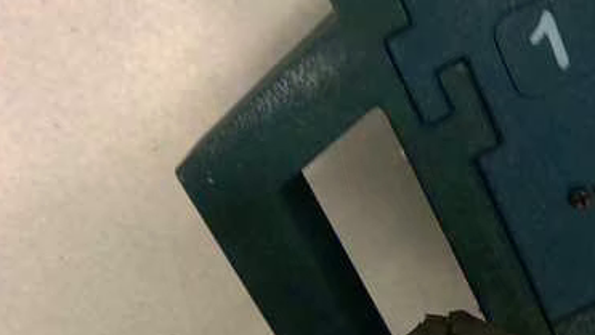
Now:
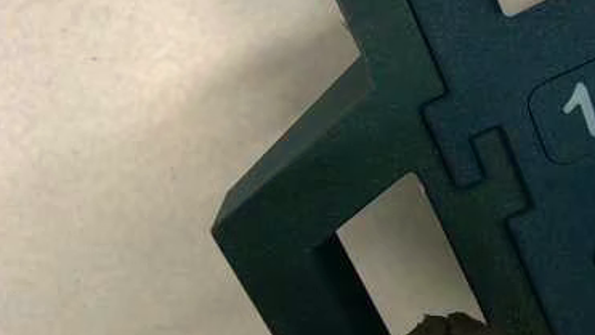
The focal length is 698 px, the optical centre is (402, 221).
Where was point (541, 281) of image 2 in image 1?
[514, 221]
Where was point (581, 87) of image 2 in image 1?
[547, 16]
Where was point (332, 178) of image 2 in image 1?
[298, 115]
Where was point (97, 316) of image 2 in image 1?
[81, 293]
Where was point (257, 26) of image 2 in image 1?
out of view
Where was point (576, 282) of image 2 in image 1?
[550, 223]
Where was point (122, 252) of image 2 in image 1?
[105, 227]
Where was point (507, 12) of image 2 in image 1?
out of view
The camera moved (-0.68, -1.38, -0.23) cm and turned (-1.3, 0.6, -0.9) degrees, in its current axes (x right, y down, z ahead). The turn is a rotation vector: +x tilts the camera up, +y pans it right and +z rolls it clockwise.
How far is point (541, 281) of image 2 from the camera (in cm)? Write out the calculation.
Same point in image 1: (514, 221)
Lens distortion: small
With the camera's turn undone = (514, 221) rotated by (1.3, -0.6, 0.9) degrees = (507, 207)
Parallax in y = 207 - 281 = -74 px
Pixels from centre = 207 - 221 = -14 px
Depth = (focal length × move down - pixels from centre × move ahead) / parallax = (698 × (-1.38) - (-14) × (-0.23)) / (-74) = (-963.24 - 3.22) / (-74) = -966.46 / (-74) = 13.1 cm
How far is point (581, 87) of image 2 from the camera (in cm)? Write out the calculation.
Same point in image 1: (547, 16)
Lens distortion: small
With the camera's turn undone = (547, 16) rotated by (1.3, -0.6, 0.9) degrees = (544, 1)
Parallax in y = 1 - 87 = -86 px
Pixels from centre = 1 - 221 = -220 px
Depth = (focal length × move down - pixels from centre × move ahead) / parallax = (698 × (-1.38) - (-220) × (-0.23)) / (-86) = (-963.24 - 50.6) / (-86) = -1013.84 / (-86) = 11.8 cm
